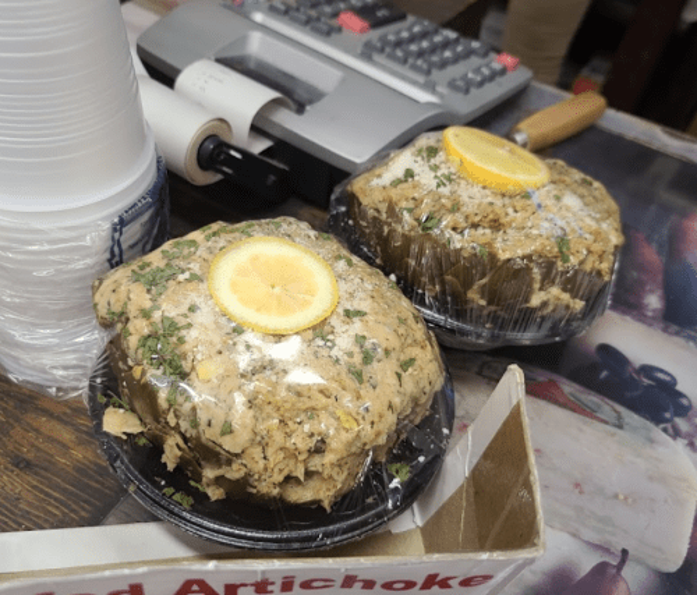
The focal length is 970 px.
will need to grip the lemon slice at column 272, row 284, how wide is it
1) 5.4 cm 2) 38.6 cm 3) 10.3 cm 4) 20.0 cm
1) 5.4 cm
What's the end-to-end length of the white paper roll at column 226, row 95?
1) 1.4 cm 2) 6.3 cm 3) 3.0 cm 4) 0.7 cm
2) 6.3 cm
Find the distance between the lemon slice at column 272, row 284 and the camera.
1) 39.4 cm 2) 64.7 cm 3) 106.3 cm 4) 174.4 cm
1) 39.4 cm
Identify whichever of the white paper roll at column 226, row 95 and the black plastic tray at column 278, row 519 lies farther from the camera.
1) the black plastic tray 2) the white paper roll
2) the white paper roll
